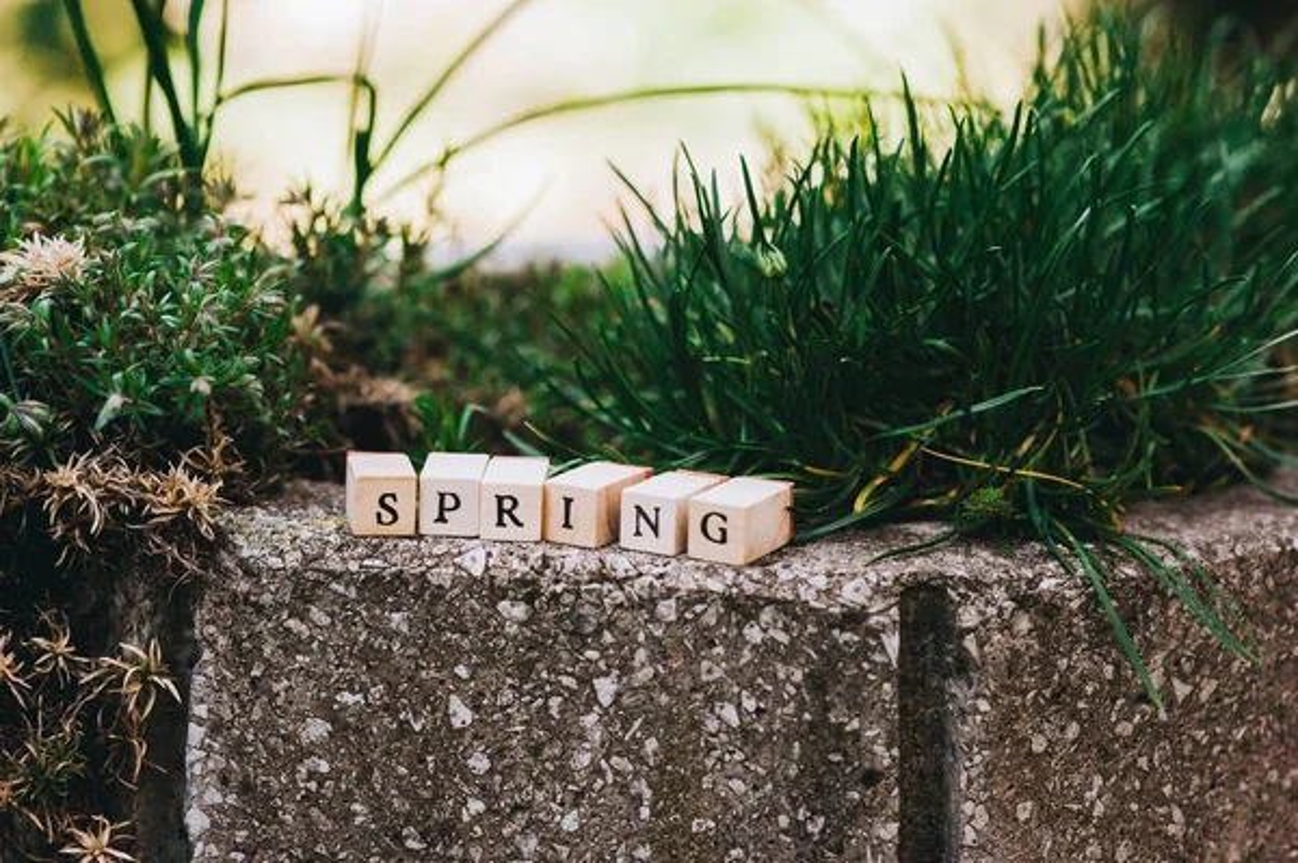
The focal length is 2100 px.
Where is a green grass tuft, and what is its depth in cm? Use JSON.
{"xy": [991, 310], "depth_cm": 58.2}
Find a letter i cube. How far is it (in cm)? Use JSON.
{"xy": [589, 502], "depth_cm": 55.0}
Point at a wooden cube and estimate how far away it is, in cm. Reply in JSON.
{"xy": [740, 520], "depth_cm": 53.5}
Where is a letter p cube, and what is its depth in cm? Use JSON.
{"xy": [451, 494], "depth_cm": 55.8}
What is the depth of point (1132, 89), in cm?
70.0
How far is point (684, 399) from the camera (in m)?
0.62
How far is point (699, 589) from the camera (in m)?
0.53
